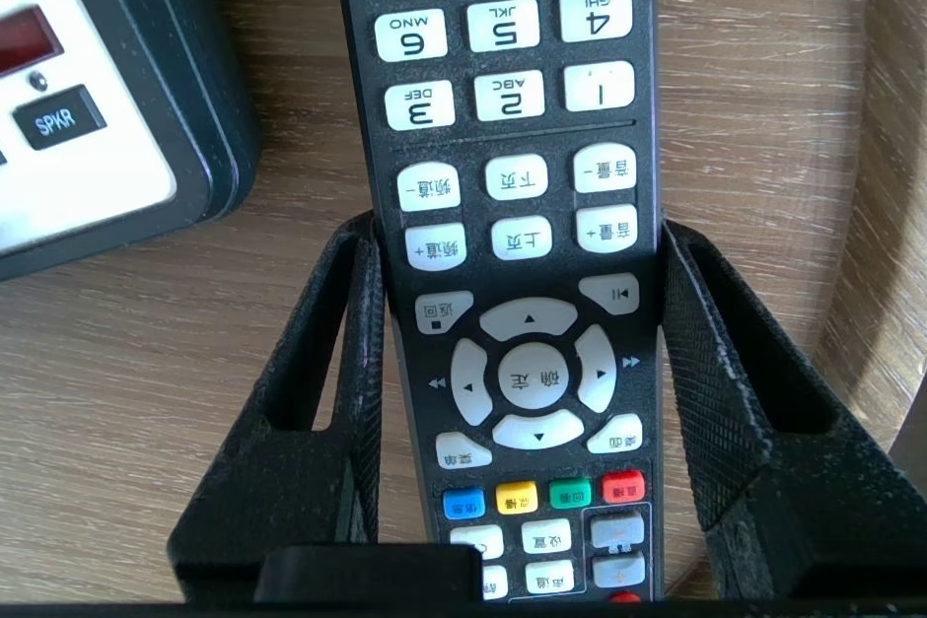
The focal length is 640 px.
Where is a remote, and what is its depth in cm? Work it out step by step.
Position in the image: (517, 104)
Edge pixels: (385, 257), (656, 250)
Apparent size = √((656 - 385)² + (257 - 250)²) = 271 px
Real size ≈ 5.3 cm
Distance from the camera = focal length × real size / apparent size = 640 × 5.3 / 271 = 12.5 cm
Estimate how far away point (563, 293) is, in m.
0.13
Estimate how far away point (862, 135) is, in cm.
11.8
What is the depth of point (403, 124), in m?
0.12
